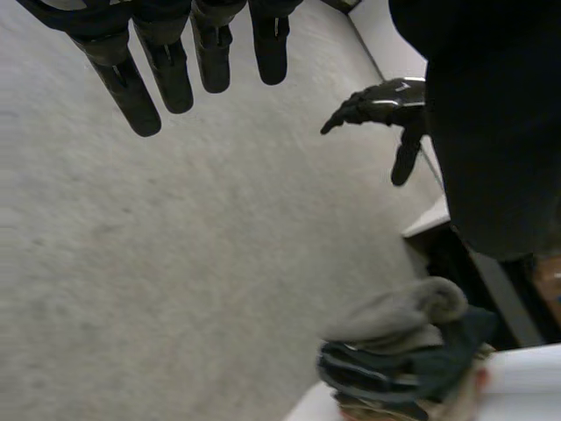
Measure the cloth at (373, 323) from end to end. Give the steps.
Actual span: about 24.5 cm
Edge pixels: (322, 334), (467, 305)
Apparent span = sqrt((467 - 322)^2 + (334 - 305)^2) = 148 px
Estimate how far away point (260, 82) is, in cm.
135.7
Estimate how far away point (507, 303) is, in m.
1.495
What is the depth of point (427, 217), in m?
1.839
